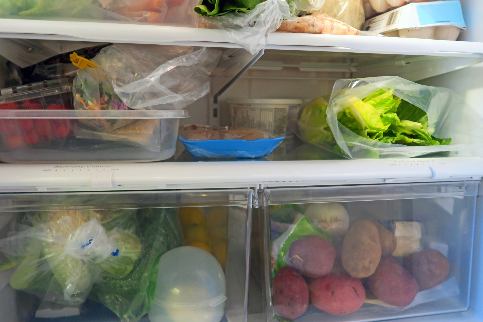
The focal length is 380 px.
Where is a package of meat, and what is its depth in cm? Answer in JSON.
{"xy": [227, 142], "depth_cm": 59.5}
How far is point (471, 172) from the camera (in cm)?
63.6
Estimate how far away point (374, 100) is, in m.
0.63
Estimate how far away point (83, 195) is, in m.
0.57
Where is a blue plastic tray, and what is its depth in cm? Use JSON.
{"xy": [232, 147], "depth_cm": 60.7}
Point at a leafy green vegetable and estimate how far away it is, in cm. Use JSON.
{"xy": [388, 120], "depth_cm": 64.0}
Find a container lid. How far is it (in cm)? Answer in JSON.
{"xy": [265, 100], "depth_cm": 79.4}
